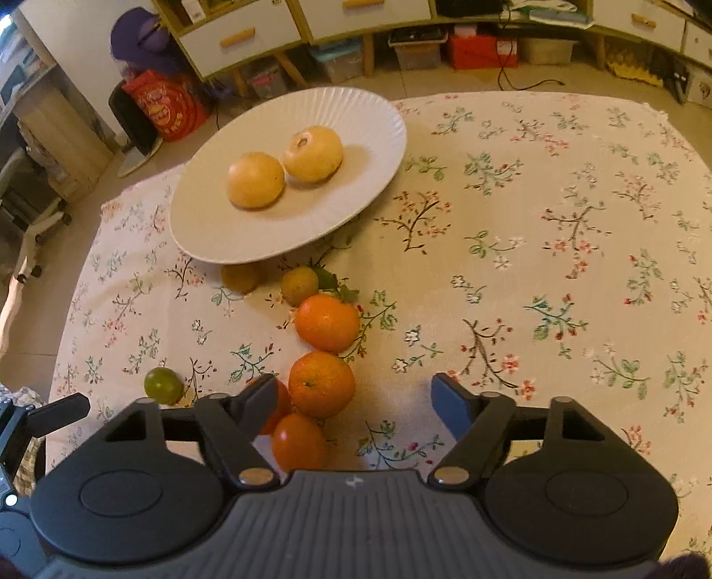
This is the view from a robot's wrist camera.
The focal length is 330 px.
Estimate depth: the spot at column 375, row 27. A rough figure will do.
I'd say 73 centimeters.
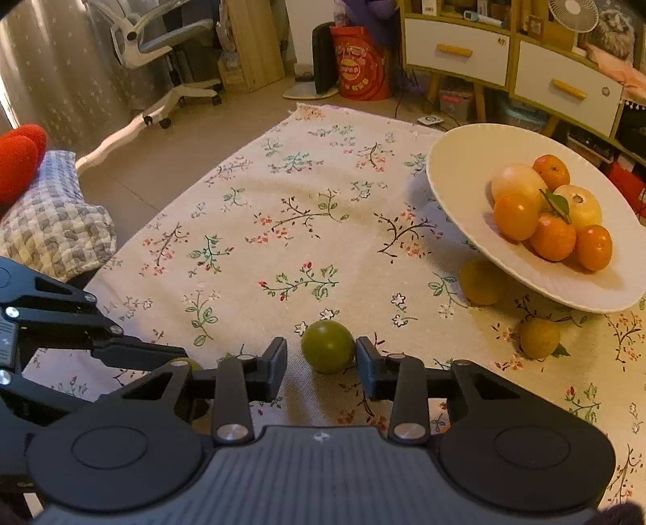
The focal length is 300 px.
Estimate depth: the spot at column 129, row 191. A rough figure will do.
I'd say 99 centimeters.
